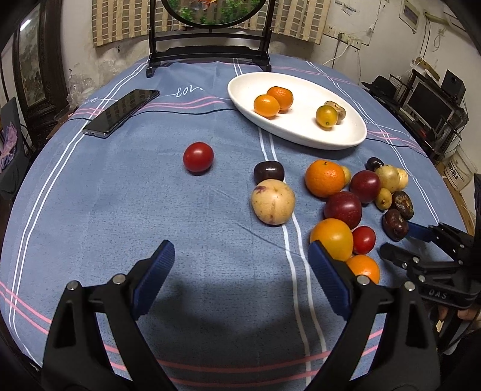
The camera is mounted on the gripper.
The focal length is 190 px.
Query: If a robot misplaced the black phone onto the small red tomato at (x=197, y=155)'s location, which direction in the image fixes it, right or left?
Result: left
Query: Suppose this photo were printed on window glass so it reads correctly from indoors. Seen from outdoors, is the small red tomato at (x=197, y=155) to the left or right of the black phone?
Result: left
